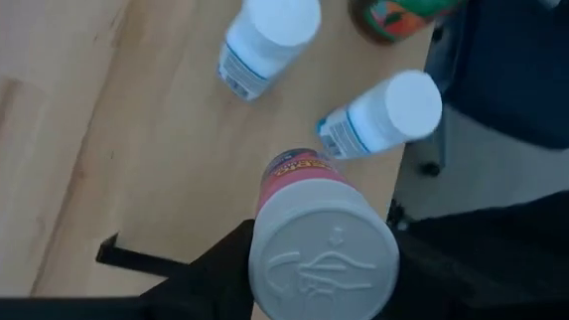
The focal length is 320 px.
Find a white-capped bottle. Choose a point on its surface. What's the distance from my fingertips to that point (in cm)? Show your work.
Where the fingertips would meet: pixel (315, 238), depth ≈ 11.0 cm
White-capped bottle: pixel (392, 115), depth ≈ 18.0 cm
Ahead = object depth - fingertip depth = 18.0 - 11.0 = 7.0 cm
Right of the fingertips ≈ 5.0 cm
Down from the fingertips ≈ -5.6 cm
Straight-line distance = √(ahead² + right² + down²) = √(7.0² + 5.0² + (-5.6)²) = 10.3 cm
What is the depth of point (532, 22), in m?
0.865
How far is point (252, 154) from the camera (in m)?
0.241
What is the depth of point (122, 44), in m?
0.351
